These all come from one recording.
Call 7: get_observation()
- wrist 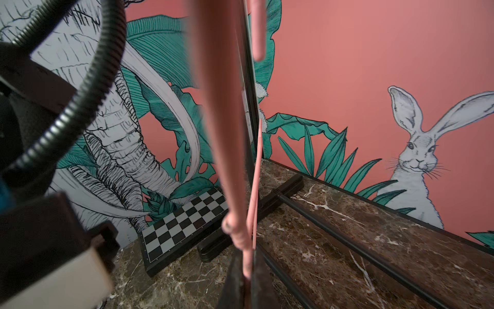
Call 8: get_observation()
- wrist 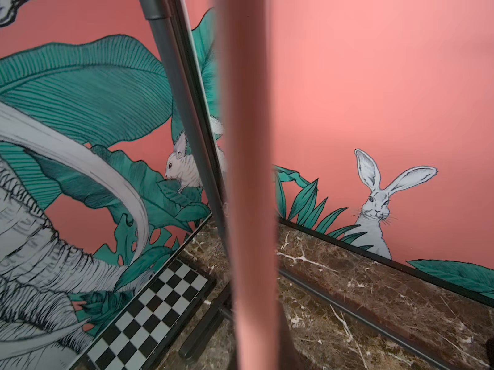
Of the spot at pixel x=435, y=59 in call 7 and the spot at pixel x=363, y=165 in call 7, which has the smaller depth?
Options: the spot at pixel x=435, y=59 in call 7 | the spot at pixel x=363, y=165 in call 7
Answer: the spot at pixel x=435, y=59 in call 7
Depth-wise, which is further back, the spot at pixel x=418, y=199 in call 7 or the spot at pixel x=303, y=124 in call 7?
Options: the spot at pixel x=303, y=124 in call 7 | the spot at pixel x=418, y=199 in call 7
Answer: the spot at pixel x=303, y=124 in call 7
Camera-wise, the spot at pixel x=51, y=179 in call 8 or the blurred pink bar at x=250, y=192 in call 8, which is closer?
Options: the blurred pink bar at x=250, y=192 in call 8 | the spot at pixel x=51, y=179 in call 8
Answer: the blurred pink bar at x=250, y=192 in call 8
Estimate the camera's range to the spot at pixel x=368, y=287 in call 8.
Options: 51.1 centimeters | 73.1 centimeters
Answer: 51.1 centimeters
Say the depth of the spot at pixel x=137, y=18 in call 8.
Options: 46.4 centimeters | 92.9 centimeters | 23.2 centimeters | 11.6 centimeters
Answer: 46.4 centimeters
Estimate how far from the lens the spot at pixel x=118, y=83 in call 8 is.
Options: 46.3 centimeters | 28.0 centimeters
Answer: 46.3 centimeters
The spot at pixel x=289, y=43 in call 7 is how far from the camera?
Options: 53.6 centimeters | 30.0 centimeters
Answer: 53.6 centimeters
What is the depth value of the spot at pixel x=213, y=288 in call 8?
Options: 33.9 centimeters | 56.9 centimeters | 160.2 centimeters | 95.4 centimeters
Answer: 56.9 centimeters
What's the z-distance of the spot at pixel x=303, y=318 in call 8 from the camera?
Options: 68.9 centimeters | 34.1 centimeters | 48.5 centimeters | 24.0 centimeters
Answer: 48.5 centimeters
